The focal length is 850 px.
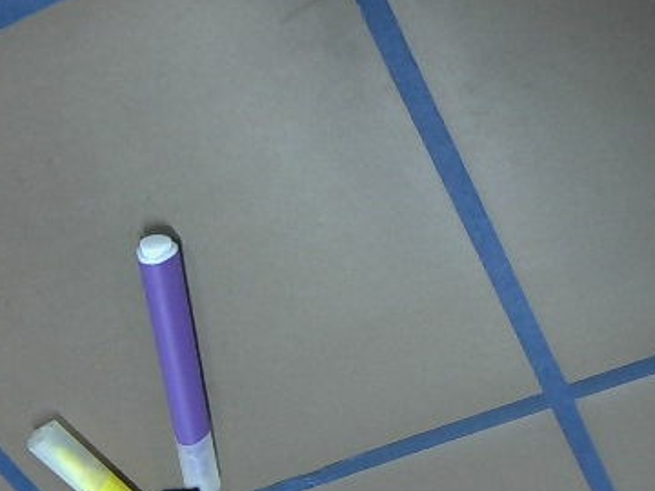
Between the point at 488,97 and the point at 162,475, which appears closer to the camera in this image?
the point at 488,97

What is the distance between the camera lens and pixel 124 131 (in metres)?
0.324

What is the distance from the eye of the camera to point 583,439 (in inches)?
15.71

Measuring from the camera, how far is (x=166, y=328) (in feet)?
1.193

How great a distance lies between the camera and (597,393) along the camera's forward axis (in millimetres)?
383

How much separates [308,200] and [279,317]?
0.199ft

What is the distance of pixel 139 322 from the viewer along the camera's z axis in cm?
37.6

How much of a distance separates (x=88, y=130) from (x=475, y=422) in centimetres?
21.6

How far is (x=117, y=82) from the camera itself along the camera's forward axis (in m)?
0.313

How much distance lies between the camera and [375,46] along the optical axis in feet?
0.976

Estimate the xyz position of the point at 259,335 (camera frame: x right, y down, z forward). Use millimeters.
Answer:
(-29, 39, 377)

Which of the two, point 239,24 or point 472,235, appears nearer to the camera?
point 239,24

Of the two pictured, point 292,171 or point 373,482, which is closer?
point 292,171

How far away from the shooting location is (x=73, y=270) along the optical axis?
361 mm

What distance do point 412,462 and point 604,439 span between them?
92mm

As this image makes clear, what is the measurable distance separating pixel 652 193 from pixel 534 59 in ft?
0.249

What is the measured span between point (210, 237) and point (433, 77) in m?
0.113

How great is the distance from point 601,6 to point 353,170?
109 mm

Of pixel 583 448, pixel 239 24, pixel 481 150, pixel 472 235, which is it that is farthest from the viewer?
pixel 583 448

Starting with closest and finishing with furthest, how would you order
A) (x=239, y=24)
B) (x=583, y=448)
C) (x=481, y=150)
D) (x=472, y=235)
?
(x=239, y=24), (x=481, y=150), (x=472, y=235), (x=583, y=448)

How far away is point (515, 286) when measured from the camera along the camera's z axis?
1.160 feet

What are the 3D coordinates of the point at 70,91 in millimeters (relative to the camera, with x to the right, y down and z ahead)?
(-93, -56, 316)

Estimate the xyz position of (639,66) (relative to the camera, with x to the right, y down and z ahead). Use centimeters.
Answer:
(11.2, -6.4, 29.4)
